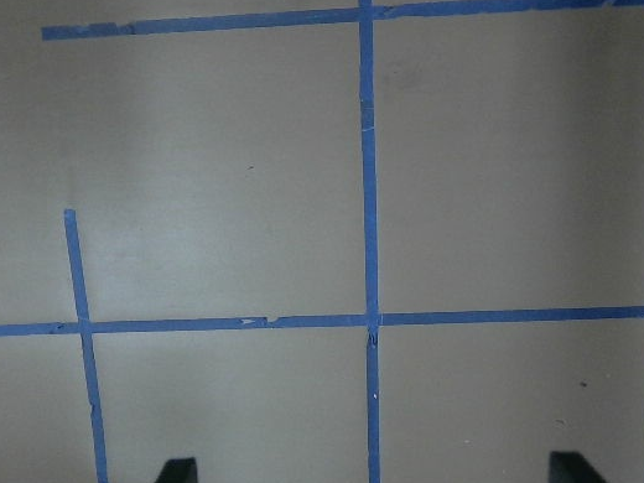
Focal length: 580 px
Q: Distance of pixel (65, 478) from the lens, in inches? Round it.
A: ~21 in
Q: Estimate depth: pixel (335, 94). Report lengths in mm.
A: ~449 mm
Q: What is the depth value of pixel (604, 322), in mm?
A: ~470 mm
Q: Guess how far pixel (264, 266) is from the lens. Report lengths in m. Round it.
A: ~0.48 m
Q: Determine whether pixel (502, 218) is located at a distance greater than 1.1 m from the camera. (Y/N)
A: N
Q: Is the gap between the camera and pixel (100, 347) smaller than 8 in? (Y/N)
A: N
